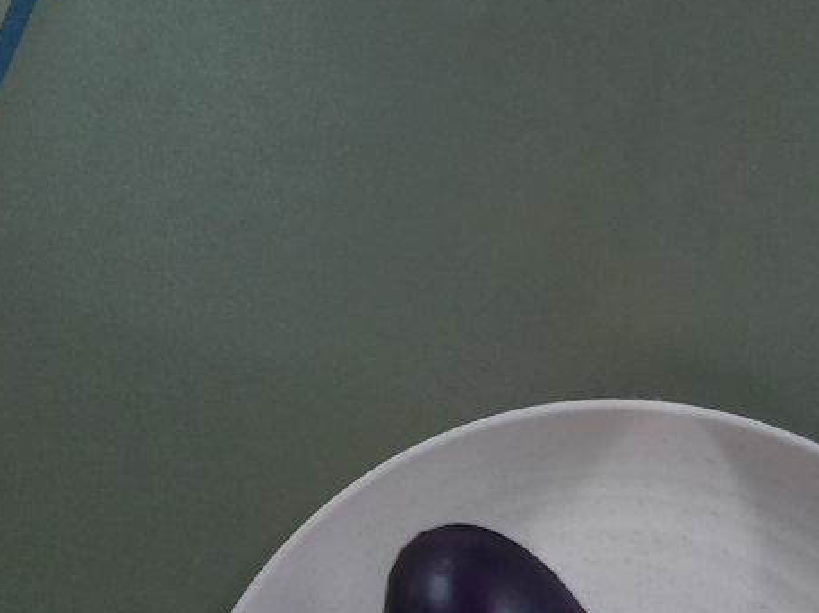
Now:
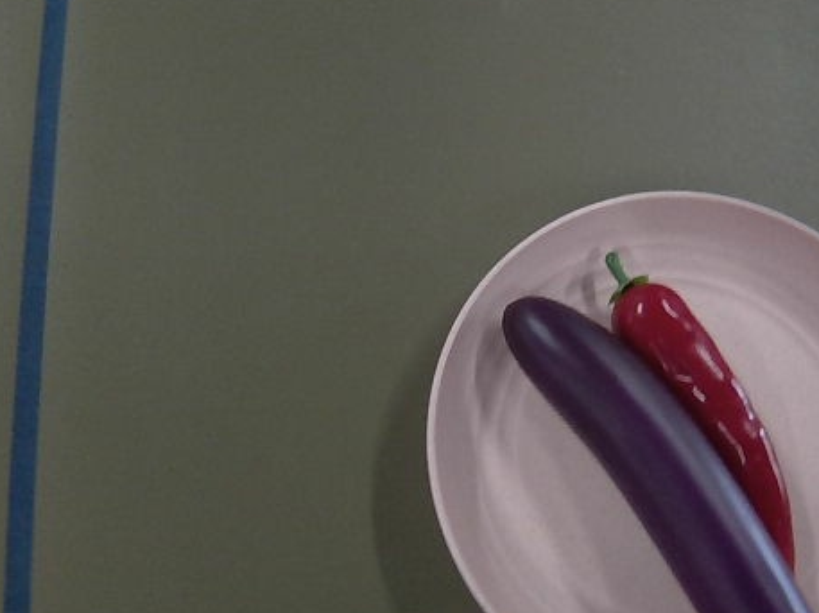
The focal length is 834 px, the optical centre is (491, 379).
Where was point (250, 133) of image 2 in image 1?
[199, 155]
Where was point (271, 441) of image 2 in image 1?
[71, 587]
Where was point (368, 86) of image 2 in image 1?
[371, 117]
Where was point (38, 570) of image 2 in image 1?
out of view
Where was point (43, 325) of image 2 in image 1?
out of view
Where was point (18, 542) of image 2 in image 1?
out of view
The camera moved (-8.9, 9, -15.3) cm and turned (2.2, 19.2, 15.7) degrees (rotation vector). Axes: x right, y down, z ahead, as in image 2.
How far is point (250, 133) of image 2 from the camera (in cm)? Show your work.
In image 1: (199, 155)
Lens distortion: small
With the camera's turn undone = (199, 155) rotated by (-2.2, -19.2, -15.7) degrees = (-226, 293)
Disparity in x = -226 − 250 = -476 px
Pixels from centre = -226 − 491 = -717 px
Depth = (focal length × move right − pixels from centre × move ahead) ÷ disparity = (834 × (-8.9) − (-717) × (-15.3)) ÷ (-476) = (-7422.6 − 10970.1) ÷ (-476) = -18392.7 ÷ (-476) = 38.6 cm
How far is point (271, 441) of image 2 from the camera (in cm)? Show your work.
In image 1: (71, 587)
Lens distortion: small
With the camera's turn undone = (71, 587) rotated by (-2.2, -19.2, -15.7) degrees = (-267, 863)
Disparity in x = -267 − 271 = -538 px
Pixels from centre = -267 − 491 = -758 px
Depth = (focal length × move right − pixels from centre × move ahead) ÷ disparity = (834 × (-8.9) − (-758) × (-15.3)) ÷ (-538) = (-7422.6 − 11597.4) ÷ (-538) = -19020 ÷ (-538) = 35.4 cm
